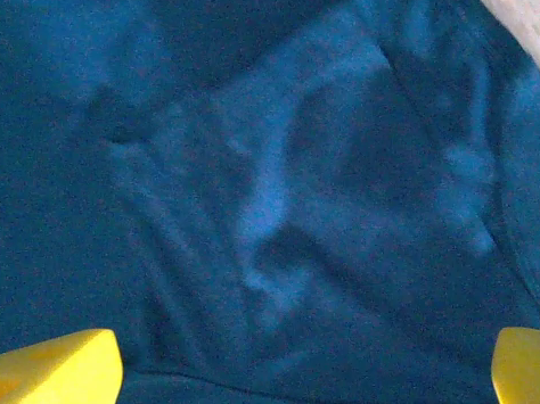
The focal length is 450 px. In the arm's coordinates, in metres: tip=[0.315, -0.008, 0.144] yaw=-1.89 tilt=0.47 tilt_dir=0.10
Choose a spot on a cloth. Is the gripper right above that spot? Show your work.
Cloth: pixel (247, 141)
Going straight down, the gripper lands at: (358, 246)
Gap right in the image ≈ -0.053 m
Gap up in the image ≈ 0.052 m
Image right, in the arm's axes = (cos(yaw), sin(yaw)) = (cos(-1.89), sin(-1.89)) = (-0.314, -0.949)
Image up, in the arm's axes = (-sin(yaw), cos(yaw)) = (0.949, -0.314)
Move = gap right * image right + gap up * image up = -0.053 * (-0.314, -0.949) + 0.052 * (0.949, -0.314) = (0.066, 0.034) m
New position = tip + move = (0.315, -0.008) + (0.066, 0.034) = (0.381, 0.026) m
Distance to move = sqrt(0.066^2 + 0.034^2) = 0.074 m
Lined up (within 0.02 m)? 0.074 >= 0.02, so no
